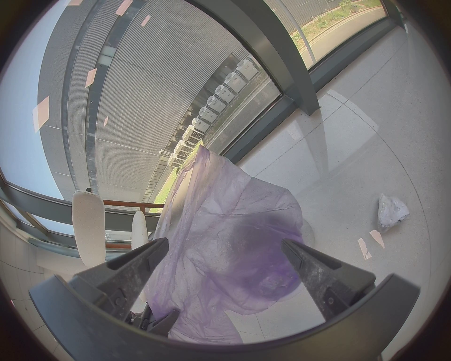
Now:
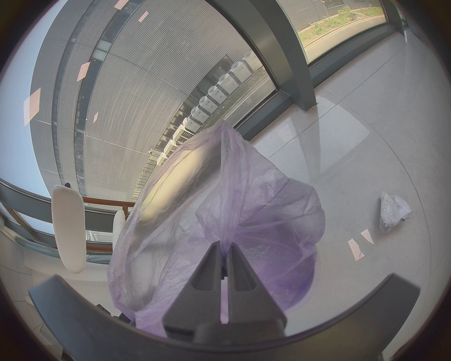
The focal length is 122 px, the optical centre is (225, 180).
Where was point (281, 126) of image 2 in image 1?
[288, 125]
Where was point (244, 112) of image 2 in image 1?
[251, 111]
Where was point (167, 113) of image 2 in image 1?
[176, 114]
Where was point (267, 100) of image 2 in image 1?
[274, 99]
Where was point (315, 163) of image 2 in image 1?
[320, 164]
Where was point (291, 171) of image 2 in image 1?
[297, 171]
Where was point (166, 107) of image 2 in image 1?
[174, 108]
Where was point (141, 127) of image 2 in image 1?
[151, 129]
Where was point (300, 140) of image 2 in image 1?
[306, 140]
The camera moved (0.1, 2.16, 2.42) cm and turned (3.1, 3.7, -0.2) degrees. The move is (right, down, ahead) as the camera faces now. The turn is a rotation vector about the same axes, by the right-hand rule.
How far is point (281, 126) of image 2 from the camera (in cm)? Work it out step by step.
Match in image 1: (288, 125)
Lens distortion: too large to triangulate
Depth by eye ≈ 45.5 cm
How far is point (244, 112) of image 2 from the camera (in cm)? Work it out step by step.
Match in image 1: (251, 111)
Lens distortion: too large to triangulate
Depth by eye ≈ 51.2 cm
